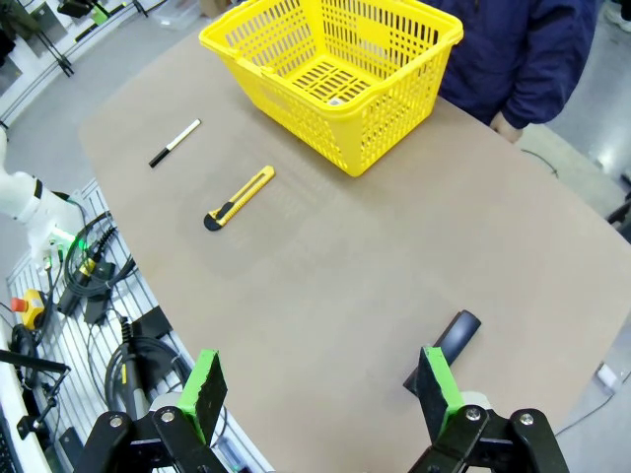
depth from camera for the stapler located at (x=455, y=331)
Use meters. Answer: about 0.381 metres
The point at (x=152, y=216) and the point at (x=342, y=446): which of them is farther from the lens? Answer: the point at (x=152, y=216)
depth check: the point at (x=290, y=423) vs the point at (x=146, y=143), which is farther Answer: the point at (x=146, y=143)
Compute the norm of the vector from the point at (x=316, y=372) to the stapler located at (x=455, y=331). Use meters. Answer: about 0.183 metres
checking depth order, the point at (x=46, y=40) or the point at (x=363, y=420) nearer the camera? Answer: the point at (x=363, y=420)
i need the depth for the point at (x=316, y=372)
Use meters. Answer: about 0.445 metres
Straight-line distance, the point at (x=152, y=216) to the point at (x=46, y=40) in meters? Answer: about 3.769 metres
